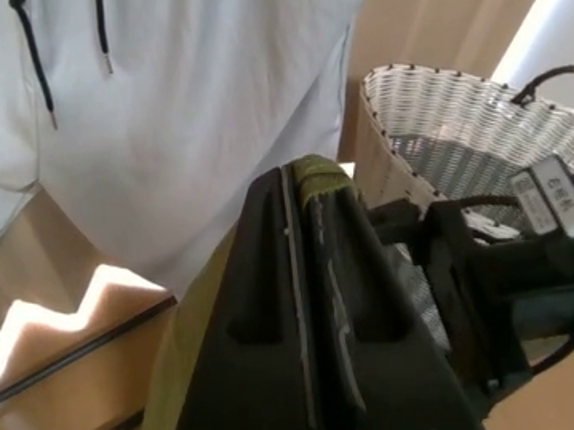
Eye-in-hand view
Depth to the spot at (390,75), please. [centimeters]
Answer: The spot at (390,75) sits about 91.0 centimeters away.
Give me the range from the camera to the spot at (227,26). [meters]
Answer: Roughly 0.355 meters.
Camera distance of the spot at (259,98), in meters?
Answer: The spot at (259,98) sits about 0.393 meters away.
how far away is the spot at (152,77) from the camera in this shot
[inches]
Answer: Estimated at 15.8 inches.
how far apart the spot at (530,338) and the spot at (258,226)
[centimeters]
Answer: It's about 24.5 centimeters.
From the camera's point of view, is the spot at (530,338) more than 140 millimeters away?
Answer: yep
